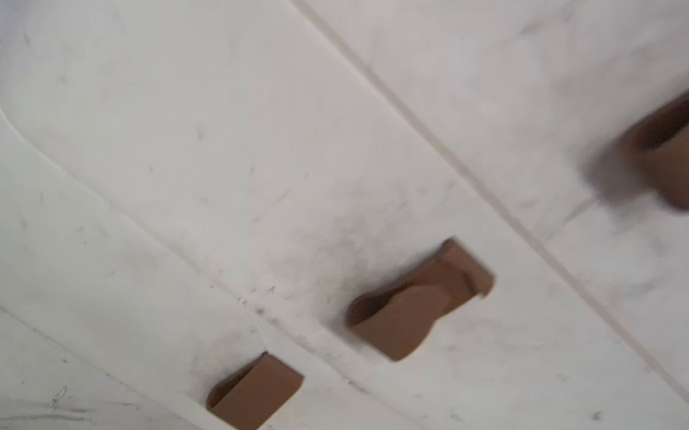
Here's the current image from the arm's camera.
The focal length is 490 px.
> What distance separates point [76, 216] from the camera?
5.3in
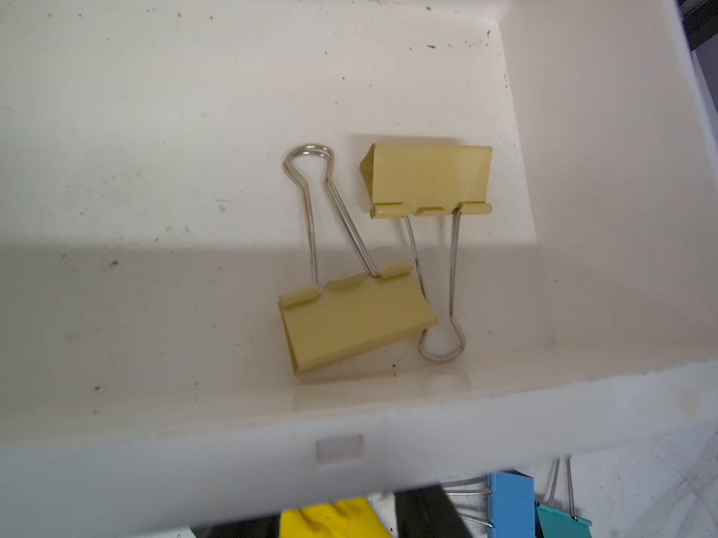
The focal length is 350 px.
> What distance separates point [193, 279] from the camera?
4.7in
